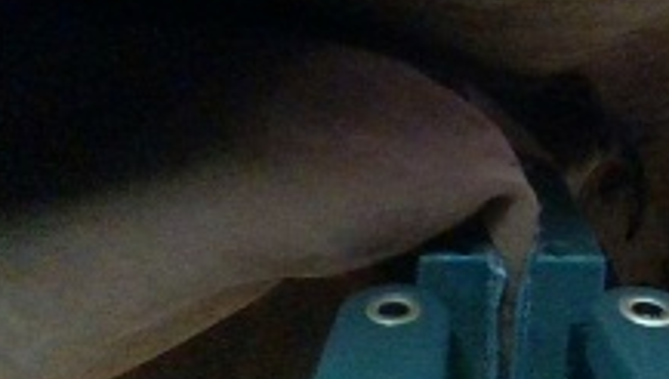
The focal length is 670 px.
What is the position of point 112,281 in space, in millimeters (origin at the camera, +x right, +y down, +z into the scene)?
(-26, 11, 85)

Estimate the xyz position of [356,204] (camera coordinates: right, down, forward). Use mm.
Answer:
(3, 2, 86)

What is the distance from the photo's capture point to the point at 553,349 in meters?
0.085

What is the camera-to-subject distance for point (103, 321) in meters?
0.085

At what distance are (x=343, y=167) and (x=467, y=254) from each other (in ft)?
0.063

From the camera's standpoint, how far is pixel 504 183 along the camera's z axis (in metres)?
0.088

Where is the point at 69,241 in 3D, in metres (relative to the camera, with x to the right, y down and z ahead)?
(-0.031, 0.006, 0.084)

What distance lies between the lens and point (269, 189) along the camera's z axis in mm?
85

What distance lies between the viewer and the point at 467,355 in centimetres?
8.7

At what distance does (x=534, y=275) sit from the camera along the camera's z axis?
8.3 cm

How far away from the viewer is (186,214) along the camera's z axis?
0.278ft

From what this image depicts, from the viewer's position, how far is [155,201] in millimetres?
85

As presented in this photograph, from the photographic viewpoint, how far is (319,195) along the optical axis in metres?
0.085
